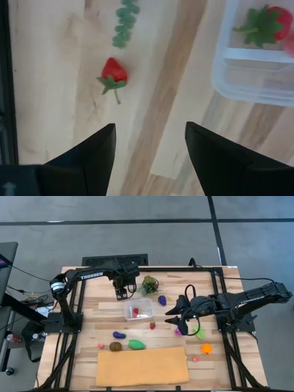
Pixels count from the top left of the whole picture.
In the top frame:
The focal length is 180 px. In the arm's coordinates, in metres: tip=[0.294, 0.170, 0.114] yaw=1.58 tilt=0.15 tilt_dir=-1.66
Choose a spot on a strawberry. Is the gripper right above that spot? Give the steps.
Strawberry: pixel (270, 19)
Where the gripper would land: (156, 83)
Offset right in the image ≈ 0.103 m
Offset up in the image ≈ 0.070 m
Image right, in the arm's axes = (cos(yaw), sin(yaw)) = (cos(1.58), sin(1.58)) = (-0.009, 1.000)
Image up, in the arm's axes = (-sin(yaw), cos(yaw)) = (-1.000, -0.009)
Move = offset right × image right + offset up × image up = 0.103 × (-0.009, 1.000) + 0.070 × (-1.000, -0.009) = (-0.071, 0.102) m
New position = tip + move = (0.294, 0.170) + (-0.071, 0.102) = (0.223, 0.272) m
Distance to move = √((-0.071)² + 0.102²) = 0.124 m
Lined up (within 0.02 m)? 0.124 ≥ 0.02, so no
